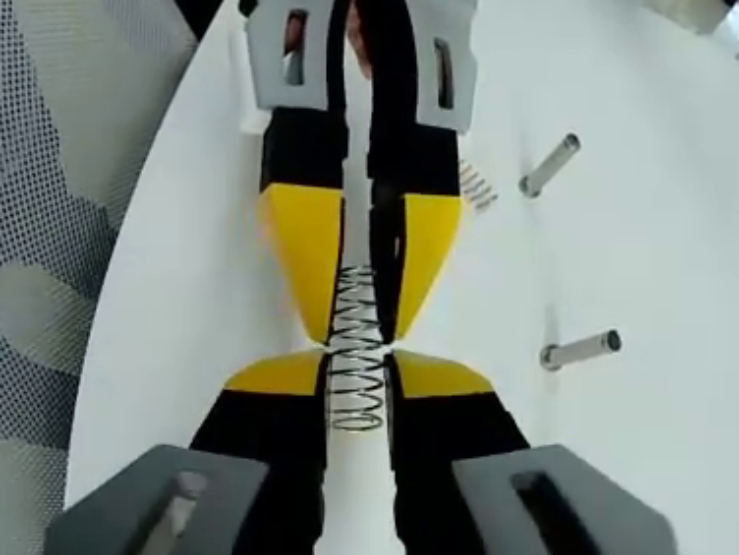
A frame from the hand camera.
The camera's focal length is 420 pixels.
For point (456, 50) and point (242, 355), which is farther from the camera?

point (242, 355)

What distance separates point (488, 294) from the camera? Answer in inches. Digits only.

9.5

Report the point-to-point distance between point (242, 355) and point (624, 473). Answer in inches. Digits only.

9.9

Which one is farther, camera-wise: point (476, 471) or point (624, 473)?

point (624, 473)

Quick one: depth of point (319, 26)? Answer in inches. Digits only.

4.3

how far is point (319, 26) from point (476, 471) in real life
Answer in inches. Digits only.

4.8

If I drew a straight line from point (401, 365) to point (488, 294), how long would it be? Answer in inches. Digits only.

5.6

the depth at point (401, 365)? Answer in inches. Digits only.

4.5

